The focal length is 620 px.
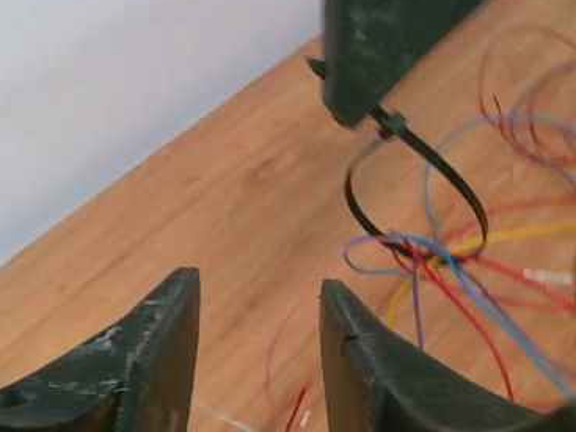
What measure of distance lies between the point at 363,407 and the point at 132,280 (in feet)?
1.34

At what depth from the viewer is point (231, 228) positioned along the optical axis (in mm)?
479

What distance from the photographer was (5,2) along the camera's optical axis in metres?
0.52

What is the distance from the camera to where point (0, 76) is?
528mm

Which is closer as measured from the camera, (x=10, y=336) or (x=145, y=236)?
(x=10, y=336)

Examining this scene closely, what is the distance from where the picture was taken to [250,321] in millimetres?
393

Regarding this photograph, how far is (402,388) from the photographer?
82mm

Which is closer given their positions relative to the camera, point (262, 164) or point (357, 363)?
point (357, 363)

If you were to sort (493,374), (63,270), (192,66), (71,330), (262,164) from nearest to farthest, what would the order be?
(493,374), (71,330), (63,270), (262,164), (192,66)

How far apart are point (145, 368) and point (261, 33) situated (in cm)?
67.8

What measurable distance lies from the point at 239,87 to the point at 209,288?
351 millimetres

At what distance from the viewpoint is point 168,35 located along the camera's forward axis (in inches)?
25.04

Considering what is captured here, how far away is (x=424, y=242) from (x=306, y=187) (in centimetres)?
12.5

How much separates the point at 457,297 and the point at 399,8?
220 millimetres

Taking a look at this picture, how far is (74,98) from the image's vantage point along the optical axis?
0.58 metres

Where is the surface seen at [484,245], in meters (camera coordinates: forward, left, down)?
(0.382, -0.120, 0.018)

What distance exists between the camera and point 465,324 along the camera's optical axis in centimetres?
34.3

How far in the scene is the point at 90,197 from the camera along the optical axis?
24.31 inches

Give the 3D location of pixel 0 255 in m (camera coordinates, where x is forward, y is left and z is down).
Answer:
(0.567, 0.272, 0.037)

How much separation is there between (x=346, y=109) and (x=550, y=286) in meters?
0.22

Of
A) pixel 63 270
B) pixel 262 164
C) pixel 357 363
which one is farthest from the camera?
pixel 262 164

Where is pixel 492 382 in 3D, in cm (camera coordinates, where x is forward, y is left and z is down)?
(31.1, -10.2, 8.3)

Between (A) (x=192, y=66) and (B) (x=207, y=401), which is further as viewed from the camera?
(A) (x=192, y=66)
